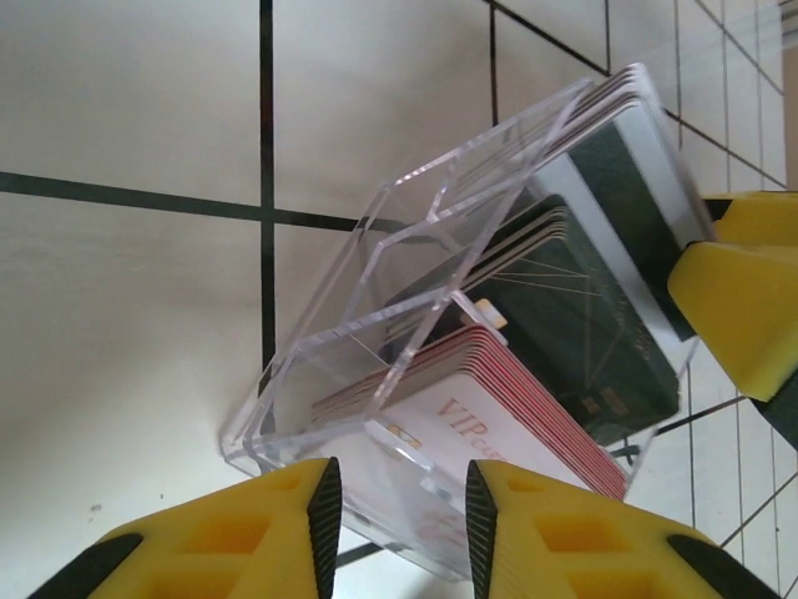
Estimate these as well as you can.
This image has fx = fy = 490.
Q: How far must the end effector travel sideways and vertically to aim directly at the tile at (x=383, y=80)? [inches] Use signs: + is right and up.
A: -0.3, 2.6
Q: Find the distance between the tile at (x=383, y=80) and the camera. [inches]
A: 6.4
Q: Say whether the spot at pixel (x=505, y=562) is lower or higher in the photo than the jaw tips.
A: lower
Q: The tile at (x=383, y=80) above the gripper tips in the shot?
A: yes
